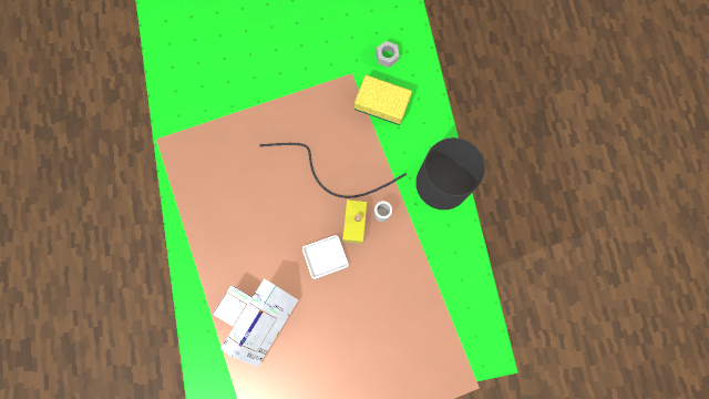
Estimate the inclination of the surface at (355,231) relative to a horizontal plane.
0 degrees
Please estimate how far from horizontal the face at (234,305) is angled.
0 degrees
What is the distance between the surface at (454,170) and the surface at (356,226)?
0.21m
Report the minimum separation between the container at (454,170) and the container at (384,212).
0.06m
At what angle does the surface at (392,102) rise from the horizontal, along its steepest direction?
0 degrees
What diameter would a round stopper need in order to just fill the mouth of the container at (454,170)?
0.09m
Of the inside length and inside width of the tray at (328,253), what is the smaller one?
0.05m
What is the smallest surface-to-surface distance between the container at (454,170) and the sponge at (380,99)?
0.08m
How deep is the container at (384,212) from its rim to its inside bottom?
0.03m
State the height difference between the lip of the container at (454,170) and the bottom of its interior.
0.10m
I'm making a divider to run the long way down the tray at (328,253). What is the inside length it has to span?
0.06m
